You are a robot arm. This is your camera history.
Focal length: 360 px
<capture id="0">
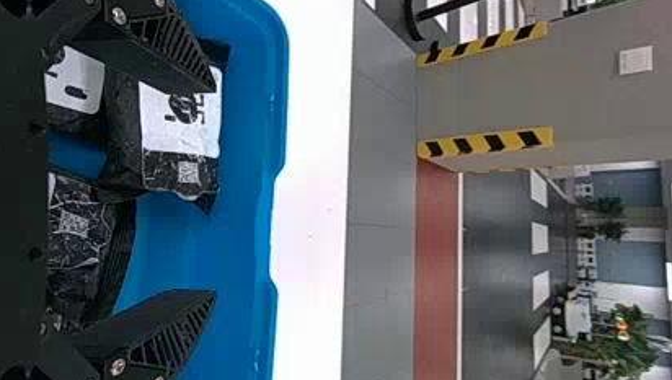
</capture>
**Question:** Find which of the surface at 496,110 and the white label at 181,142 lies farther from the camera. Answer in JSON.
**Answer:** {"answer": "surface at 496,110"}

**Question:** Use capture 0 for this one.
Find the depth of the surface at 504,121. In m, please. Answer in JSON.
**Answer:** {"answer_m": 1.990}

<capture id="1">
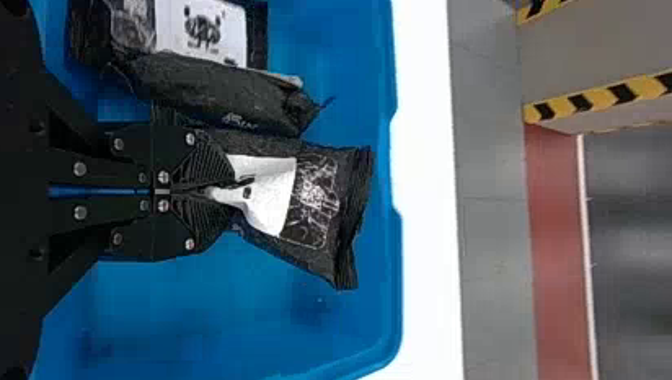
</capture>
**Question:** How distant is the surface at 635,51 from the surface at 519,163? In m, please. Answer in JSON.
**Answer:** {"answer_m": 0.747}

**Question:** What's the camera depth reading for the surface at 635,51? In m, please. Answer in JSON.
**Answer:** {"answer_m": 1.671}

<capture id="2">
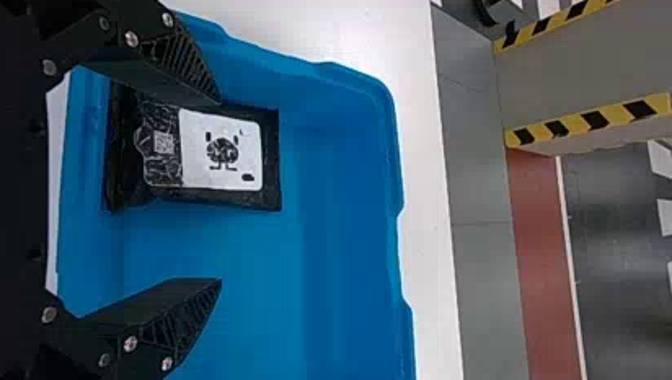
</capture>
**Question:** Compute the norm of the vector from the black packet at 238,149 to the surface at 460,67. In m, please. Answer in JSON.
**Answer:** {"answer_m": 2.023}

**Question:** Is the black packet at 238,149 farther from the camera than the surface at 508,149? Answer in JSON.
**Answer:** {"answer": false}

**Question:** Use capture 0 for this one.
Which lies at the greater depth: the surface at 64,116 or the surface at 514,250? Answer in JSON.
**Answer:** {"answer": "surface at 514,250"}

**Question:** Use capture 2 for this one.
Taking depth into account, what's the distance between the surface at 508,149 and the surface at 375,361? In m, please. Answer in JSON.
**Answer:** {"answer_m": 2.251}

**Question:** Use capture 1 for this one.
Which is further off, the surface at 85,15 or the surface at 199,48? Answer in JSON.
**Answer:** {"answer": "surface at 199,48"}

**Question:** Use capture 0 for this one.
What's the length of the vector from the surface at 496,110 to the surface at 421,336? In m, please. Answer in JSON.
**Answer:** {"answer_m": 1.493}

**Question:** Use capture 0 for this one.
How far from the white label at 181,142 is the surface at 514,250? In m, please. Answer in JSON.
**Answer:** {"answer_m": 5.095}

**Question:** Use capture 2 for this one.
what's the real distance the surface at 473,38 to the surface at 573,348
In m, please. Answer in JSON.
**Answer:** {"answer_m": 2.281}

